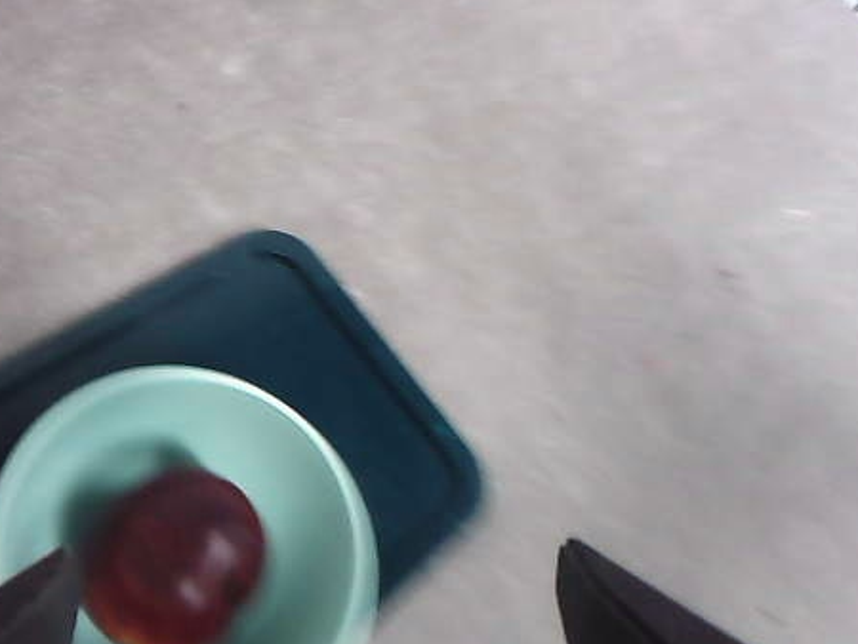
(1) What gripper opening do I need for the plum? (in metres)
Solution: 0.058 m
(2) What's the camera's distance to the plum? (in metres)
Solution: 0.286 m
